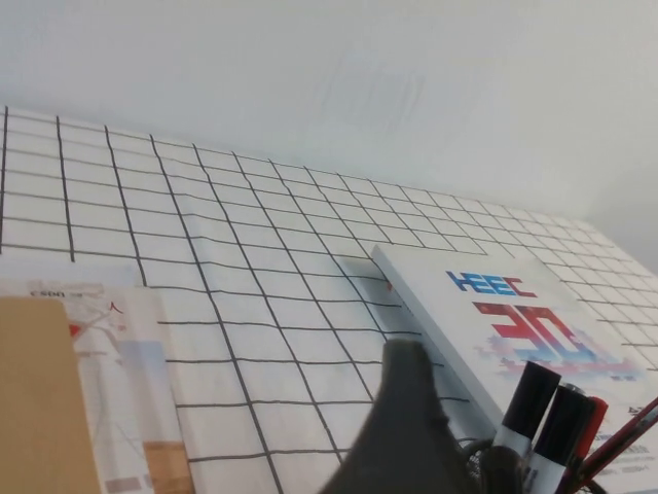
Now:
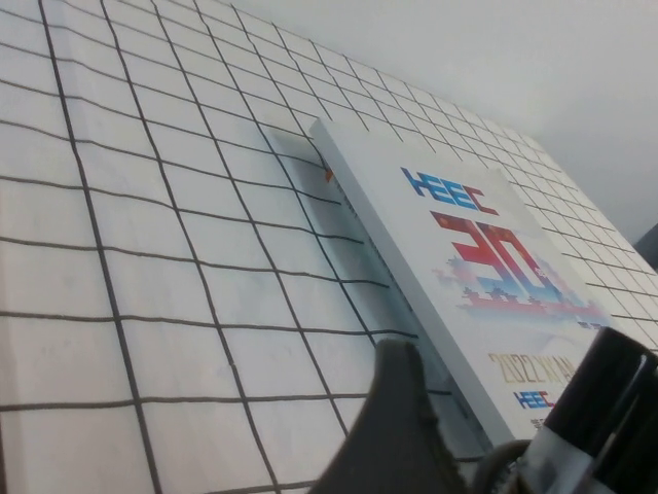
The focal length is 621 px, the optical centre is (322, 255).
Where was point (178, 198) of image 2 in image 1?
[280, 320]
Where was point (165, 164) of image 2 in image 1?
[268, 297]
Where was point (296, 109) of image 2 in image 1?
[361, 238]
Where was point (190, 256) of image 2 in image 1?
[292, 358]
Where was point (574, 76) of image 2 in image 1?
[608, 164]
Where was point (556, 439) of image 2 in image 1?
[503, 431]
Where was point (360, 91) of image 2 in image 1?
[413, 212]
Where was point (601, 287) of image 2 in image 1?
[650, 346]
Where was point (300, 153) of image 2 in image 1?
[366, 272]
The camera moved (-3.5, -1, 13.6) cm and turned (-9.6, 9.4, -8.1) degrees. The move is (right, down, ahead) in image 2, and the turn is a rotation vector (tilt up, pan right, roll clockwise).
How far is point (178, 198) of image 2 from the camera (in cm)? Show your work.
In image 1: (280, 320)
Lens distortion: small
Without the rotation = (280, 320) rotated by (9.6, -9.4, 8.1) degrees = (174, 202)
Disparity in x = 174 - 178 = -4 px, too small to triangulate
Depth: about 33.6 cm
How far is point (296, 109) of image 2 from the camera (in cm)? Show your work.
In image 1: (361, 238)
Lens distortion: small
Without the rotation = (361, 238) rotated by (9.6, -9.4, 8.1) degrees = (268, 131)
Disparity in x = 268 - 296 = -28 px
Pixels from centre = 268 - 322 = -54 px
Depth = (focal length * move right - pixels from centre * move ahead) / disparity = (621 * (-3.5) - (-54) * 13.6) / (-28) = (-2173.5 - (-734.4)) / (-28) = -1439.1 / (-28) = 51.4 cm
